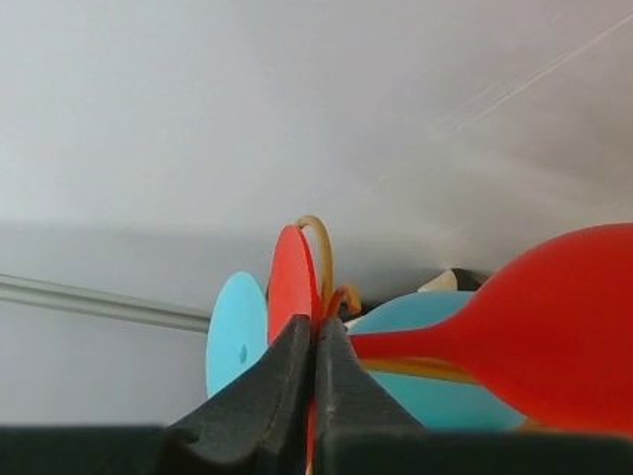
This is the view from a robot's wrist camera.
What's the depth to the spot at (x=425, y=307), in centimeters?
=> 30.5 centimeters
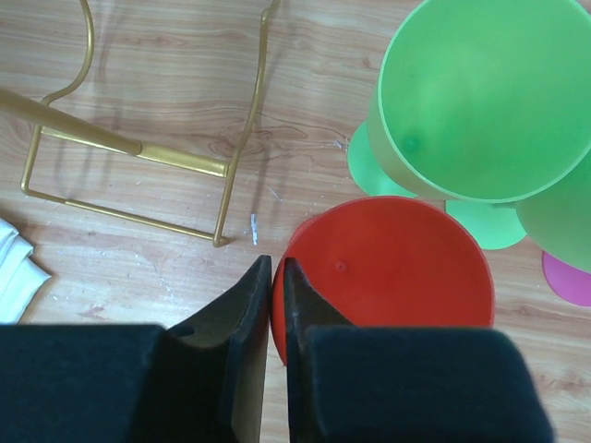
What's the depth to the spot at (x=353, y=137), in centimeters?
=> 29.5 centimeters
